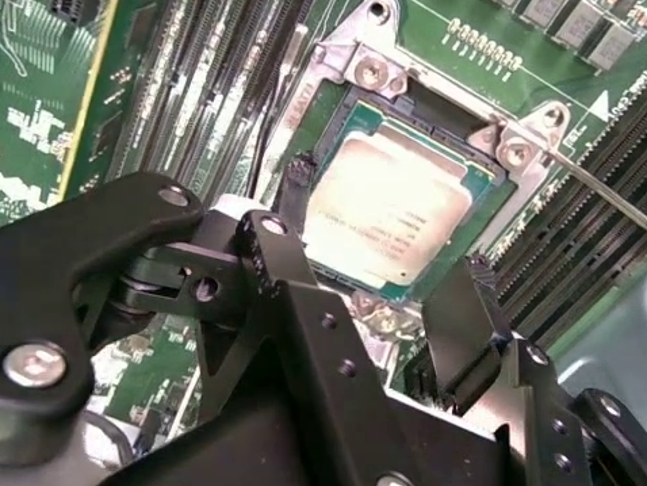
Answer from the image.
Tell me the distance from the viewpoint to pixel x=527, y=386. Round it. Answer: 10 cm.
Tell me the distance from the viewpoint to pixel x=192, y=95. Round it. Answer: 15 cm.
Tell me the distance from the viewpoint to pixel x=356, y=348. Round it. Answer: 8 cm.
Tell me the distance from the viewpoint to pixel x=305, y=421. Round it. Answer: 7 cm.
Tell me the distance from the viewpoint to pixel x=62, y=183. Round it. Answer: 13 cm.
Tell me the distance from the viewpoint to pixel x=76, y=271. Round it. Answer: 8 cm.
